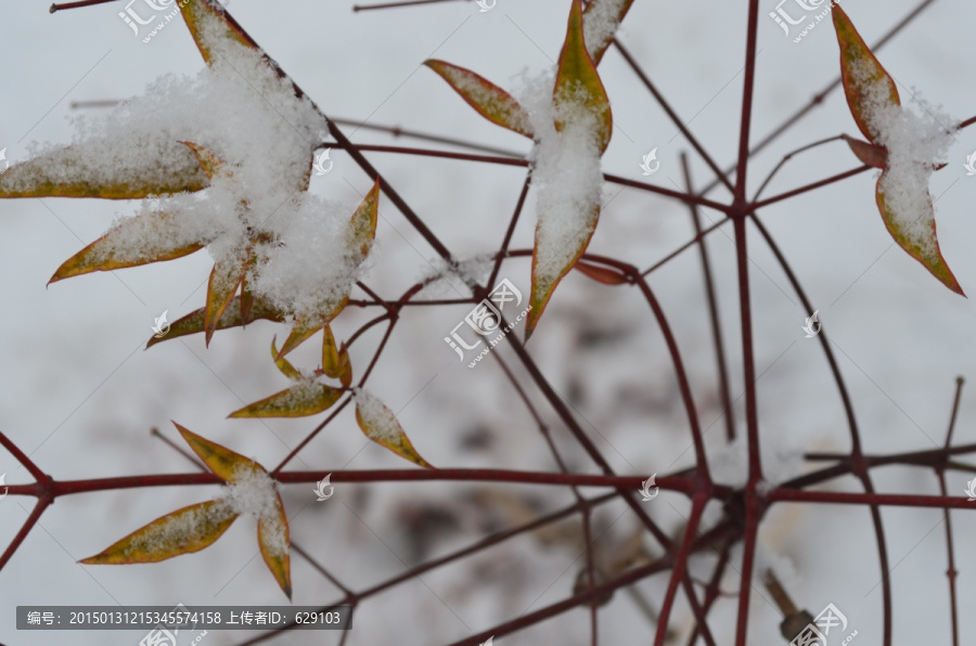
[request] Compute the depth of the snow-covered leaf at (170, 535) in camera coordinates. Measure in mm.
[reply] 234 millimeters
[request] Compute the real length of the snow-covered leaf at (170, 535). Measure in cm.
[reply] 3.7 centimeters
